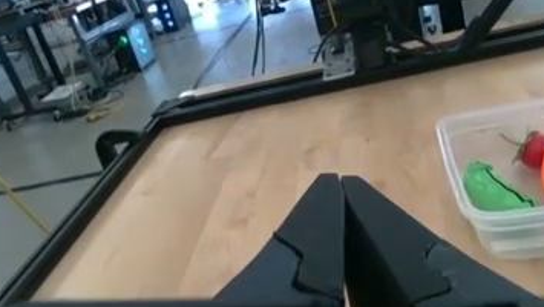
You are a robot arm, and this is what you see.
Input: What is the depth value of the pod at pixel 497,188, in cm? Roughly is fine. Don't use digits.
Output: thirty-nine centimetres
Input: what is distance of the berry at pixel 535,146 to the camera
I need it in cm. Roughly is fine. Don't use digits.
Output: forty-four centimetres
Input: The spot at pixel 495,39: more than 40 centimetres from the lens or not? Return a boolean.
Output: true
